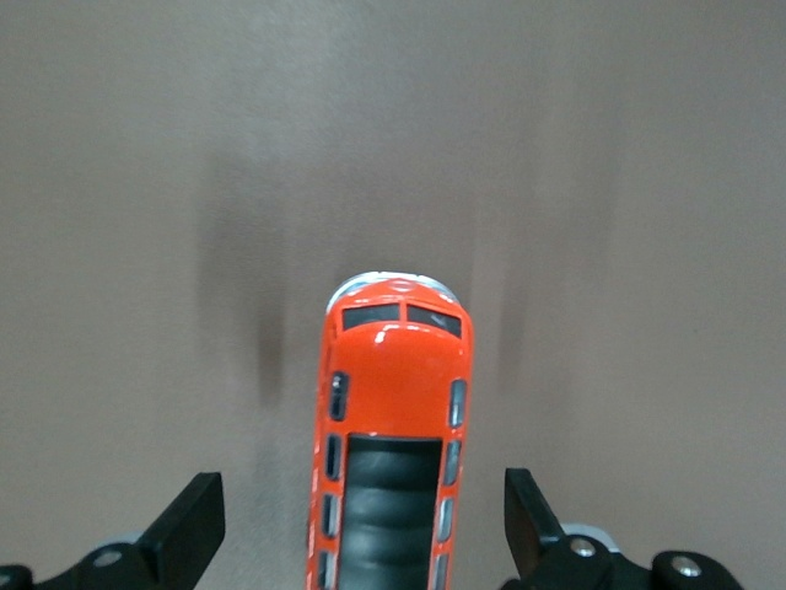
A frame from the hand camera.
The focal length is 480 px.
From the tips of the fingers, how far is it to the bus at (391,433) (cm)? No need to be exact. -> About 4 cm
